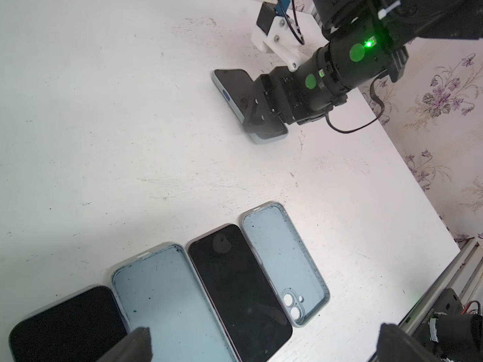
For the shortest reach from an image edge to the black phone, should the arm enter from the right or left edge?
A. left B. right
A. left
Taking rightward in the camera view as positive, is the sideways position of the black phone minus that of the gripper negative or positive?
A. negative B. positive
A. negative
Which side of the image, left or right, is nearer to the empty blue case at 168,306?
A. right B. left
B. left
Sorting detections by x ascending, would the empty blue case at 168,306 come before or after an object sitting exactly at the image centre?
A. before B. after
A. before
